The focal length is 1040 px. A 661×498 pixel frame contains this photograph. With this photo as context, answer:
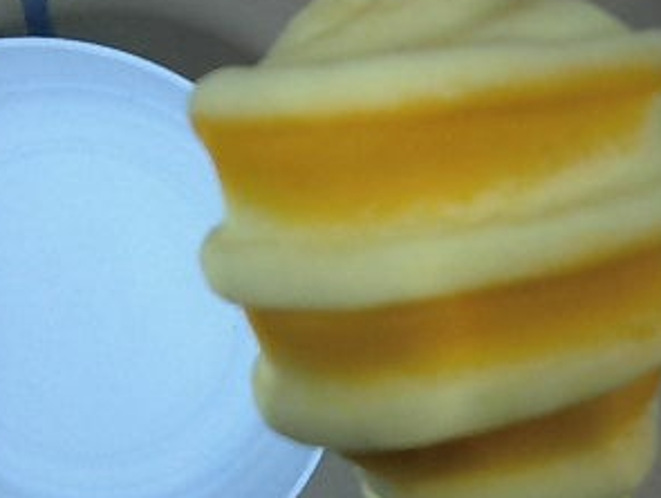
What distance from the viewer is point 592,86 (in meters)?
0.114

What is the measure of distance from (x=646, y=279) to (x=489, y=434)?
25mm

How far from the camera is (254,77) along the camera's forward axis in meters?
0.116

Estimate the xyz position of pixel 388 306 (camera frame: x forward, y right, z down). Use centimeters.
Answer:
(11.4, 0.6, 0.6)

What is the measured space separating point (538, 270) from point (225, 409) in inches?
11.48

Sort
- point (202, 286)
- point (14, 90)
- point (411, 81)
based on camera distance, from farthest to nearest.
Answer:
1. point (202, 286)
2. point (14, 90)
3. point (411, 81)

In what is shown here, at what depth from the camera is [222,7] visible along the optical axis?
0.352 meters

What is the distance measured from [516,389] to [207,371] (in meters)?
0.283

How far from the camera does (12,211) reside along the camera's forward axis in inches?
15.07

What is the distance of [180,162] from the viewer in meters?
0.368

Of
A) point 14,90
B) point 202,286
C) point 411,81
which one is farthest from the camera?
point 202,286

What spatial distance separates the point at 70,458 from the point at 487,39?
330 millimetres

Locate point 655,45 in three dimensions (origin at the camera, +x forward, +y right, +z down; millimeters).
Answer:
(120, 39, -24)

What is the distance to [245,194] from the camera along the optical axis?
121 millimetres

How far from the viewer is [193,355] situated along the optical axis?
1.280 ft

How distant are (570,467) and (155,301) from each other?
0.907 feet

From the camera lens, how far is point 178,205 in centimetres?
37.3

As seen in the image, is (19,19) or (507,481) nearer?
(507,481)

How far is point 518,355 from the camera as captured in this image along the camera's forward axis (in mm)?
117

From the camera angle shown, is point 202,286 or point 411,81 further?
point 202,286

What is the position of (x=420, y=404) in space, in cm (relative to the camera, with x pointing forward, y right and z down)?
(11.7, 1.0, 1.7)

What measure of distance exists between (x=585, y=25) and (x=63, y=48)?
252 mm

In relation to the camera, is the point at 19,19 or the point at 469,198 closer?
the point at 469,198
